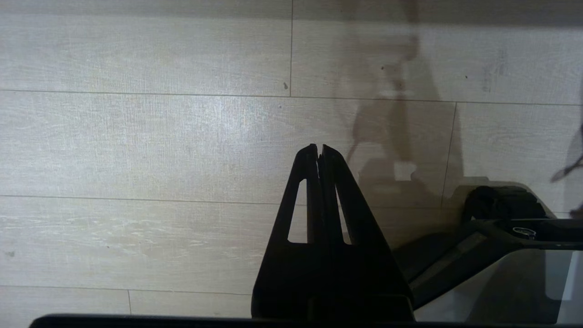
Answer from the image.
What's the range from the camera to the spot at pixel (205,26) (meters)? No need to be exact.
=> 0.49 m.
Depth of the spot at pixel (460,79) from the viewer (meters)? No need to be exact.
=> 0.50 m.
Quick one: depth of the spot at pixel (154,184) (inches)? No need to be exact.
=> 22 in.
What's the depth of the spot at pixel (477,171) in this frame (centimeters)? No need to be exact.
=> 54 cm.
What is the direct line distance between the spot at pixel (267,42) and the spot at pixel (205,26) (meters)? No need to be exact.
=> 0.10 m.
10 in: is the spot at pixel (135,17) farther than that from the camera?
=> Yes.
